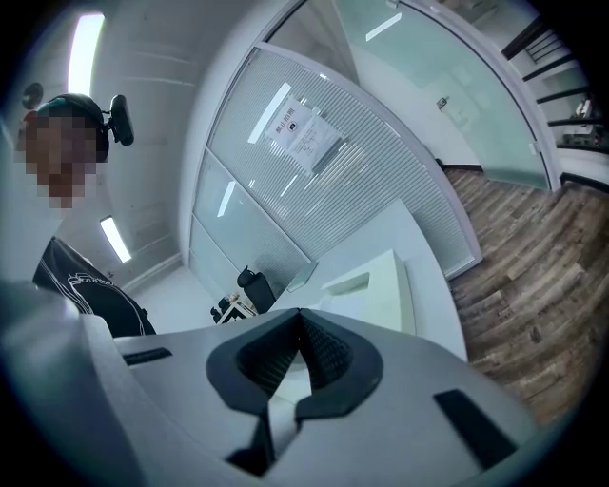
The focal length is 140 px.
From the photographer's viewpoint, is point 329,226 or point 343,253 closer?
point 343,253

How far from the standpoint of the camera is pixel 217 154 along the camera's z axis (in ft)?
4.110

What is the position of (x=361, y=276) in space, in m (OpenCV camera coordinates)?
(0.146, 0.088, 0.335)

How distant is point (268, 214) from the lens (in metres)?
1.278

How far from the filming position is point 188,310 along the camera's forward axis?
280.9cm

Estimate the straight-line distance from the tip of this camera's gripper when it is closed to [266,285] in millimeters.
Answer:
1467

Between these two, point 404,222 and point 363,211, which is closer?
point 404,222

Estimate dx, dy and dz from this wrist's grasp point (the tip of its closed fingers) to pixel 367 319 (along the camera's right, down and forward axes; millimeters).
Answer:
(110, 70, 91)

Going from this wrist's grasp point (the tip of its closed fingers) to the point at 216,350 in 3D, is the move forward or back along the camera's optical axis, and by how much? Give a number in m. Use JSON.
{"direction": "back", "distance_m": 0.055}

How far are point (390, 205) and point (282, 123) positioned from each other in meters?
0.915

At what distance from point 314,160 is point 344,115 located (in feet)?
1.140

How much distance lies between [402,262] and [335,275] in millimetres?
337

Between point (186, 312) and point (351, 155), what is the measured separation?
14.344ft

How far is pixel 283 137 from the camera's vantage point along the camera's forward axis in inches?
35.35

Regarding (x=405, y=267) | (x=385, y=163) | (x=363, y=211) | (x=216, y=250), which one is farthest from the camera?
(x=216, y=250)

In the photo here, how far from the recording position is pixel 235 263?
194.0 cm

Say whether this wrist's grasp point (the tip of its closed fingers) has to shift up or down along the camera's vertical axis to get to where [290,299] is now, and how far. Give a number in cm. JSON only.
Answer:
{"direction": "down", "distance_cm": 30.3}

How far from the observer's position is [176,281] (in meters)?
2.967

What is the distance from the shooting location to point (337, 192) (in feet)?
3.072

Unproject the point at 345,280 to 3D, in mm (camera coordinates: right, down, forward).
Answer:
(118, 106, 369)

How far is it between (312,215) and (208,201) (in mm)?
1426

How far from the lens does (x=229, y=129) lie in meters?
1.065

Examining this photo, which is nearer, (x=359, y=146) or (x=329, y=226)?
(x=359, y=146)

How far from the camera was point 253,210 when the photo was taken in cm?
134.3

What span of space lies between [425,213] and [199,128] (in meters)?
2.294

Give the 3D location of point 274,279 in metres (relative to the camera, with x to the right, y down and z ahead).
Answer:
(-0.327, 0.461, 1.667)

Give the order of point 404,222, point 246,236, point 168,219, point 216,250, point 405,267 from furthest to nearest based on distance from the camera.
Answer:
point 168,219, point 216,250, point 246,236, point 404,222, point 405,267
